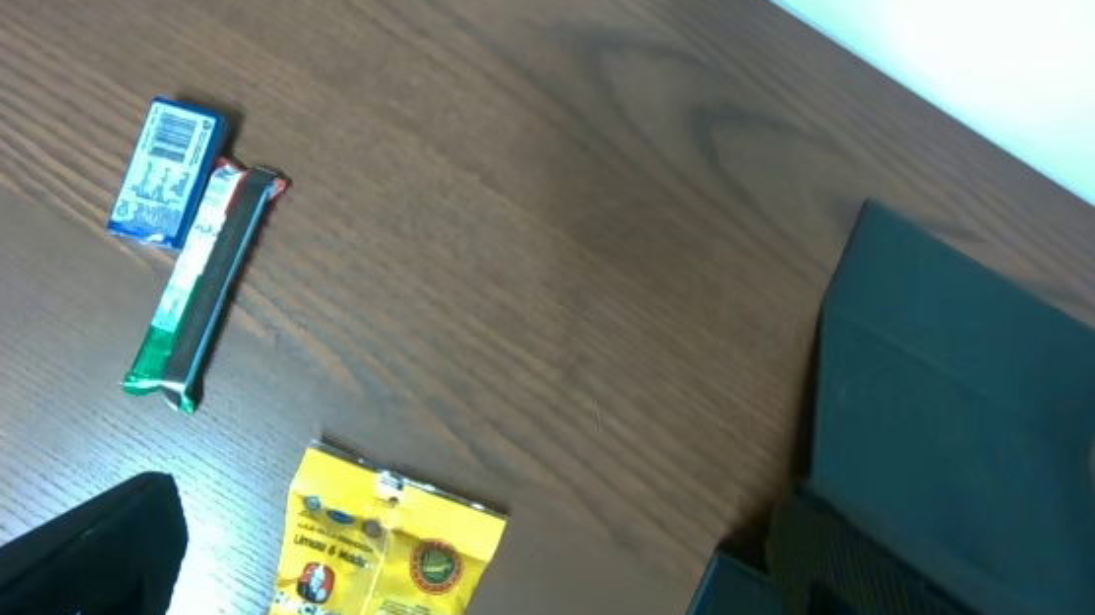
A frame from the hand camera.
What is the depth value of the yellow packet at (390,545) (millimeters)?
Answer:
331 millimeters
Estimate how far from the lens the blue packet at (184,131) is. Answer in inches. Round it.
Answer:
13 inches
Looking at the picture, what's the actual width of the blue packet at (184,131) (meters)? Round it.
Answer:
0.04 meters
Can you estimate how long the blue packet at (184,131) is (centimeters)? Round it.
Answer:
8 centimeters
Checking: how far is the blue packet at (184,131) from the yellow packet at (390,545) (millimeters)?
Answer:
245 millimeters
